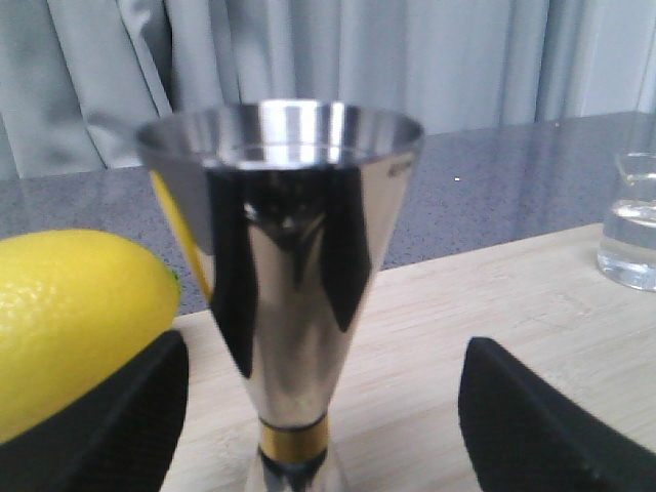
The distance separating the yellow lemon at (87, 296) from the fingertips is 3 inches.
